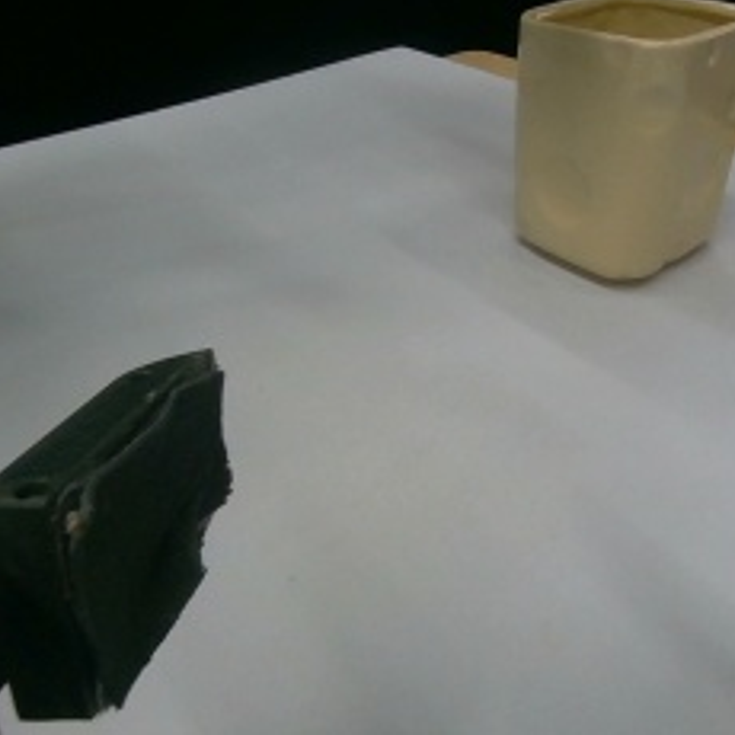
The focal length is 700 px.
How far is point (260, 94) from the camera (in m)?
0.571
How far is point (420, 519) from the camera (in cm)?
22.2
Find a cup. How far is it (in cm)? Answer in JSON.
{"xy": [634, 126], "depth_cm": 27.3}
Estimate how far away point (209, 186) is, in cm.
43.1
